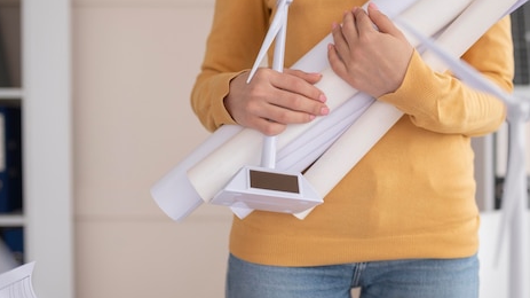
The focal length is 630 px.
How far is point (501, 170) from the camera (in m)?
2.006
